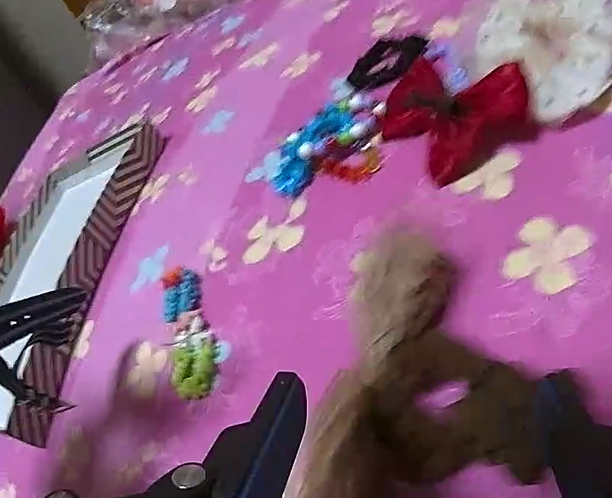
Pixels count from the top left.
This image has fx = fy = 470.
If you measured straight from point (91,116) to point (251,17) with a ruler, what would you get, in inches? 13.5 inches
Depth of point (397,36) from the viewer, in inches? 15.0 inches
which is nearer, point (600,403) or point (91,116) Point (600,403)
Can you tell how far point (95,72) is from the camera, in inches? 37.0 inches
Which one's nearer, point (251,17) or point (319,209)? Point (319,209)
Distance of point (380,483) from the lens, in inches? 6.7 inches
distance from point (380,483) to point (319,209), in inches? 6.6 inches
What is the Euclidean distance between point (95,72) and point (600,403), in inches? 43.2 inches
